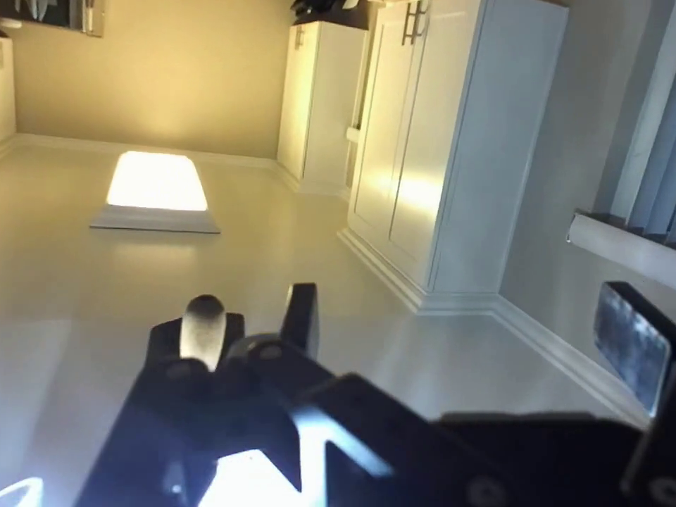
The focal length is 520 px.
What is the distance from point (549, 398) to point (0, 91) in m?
3.346

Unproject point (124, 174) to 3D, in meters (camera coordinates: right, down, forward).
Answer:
(-1.129, -0.416, 2.801)

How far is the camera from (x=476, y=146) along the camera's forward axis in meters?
1.727

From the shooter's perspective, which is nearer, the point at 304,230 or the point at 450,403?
the point at 450,403

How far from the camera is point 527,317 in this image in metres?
1.773

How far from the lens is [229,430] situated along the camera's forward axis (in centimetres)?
11.5

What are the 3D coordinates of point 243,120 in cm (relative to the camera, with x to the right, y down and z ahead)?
(-68.5, -96.5, 379.6)

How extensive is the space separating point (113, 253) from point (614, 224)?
1.709m

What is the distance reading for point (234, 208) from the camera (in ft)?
9.176

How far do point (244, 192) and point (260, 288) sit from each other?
1.405 meters

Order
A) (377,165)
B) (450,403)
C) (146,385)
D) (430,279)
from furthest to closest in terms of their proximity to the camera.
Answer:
1. (377,165)
2. (430,279)
3. (450,403)
4. (146,385)

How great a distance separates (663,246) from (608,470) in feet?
4.745

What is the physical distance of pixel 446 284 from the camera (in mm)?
1859

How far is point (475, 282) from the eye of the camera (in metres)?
1.889

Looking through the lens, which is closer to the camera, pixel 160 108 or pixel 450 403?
pixel 450 403

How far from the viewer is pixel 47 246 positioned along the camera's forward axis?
1.930 metres

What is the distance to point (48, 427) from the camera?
1068mm

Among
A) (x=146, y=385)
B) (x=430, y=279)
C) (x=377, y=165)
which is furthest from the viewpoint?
(x=377, y=165)

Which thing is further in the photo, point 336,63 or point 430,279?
point 336,63

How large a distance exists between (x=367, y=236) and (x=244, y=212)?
78.1 centimetres

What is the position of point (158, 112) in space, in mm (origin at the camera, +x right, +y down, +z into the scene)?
(-1232, -971, 3621)

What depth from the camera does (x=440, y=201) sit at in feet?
5.776

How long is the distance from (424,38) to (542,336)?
1.163 metres
